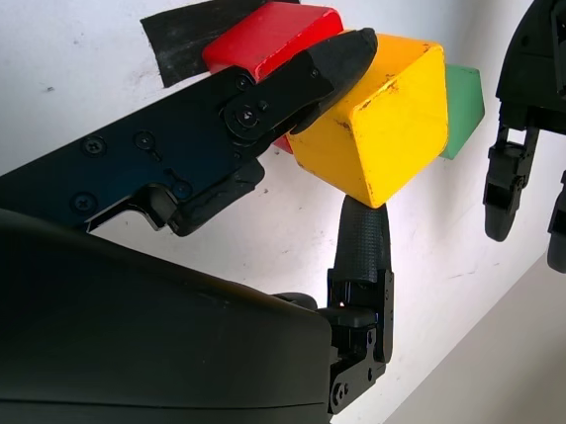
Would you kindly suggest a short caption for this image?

Robot gripper among colourful blocks

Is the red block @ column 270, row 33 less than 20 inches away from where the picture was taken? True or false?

true

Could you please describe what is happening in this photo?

Black robotic fingers are positioned around a group of coloured blocks on a pale surface, with a yellow one in front of red and green ones. A piece of black material lies near the top, and parts of another black mechanical device are visible at the right edge.

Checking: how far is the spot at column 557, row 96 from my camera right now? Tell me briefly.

Around 8.9 inches.

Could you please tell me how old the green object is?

Sorry, the photo can't show its age.

